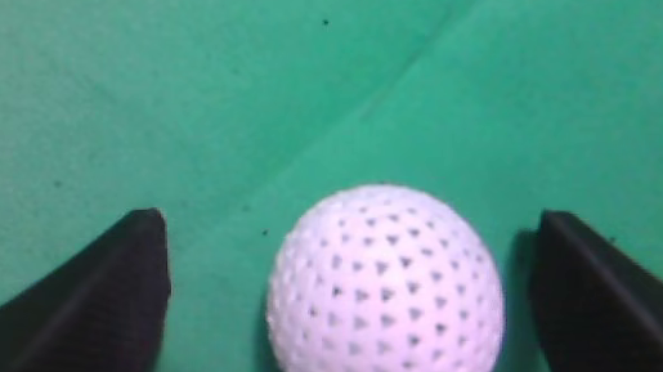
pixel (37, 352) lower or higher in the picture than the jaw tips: Lower.
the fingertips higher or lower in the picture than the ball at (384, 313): Higher.
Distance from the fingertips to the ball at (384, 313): 0.03 metres.
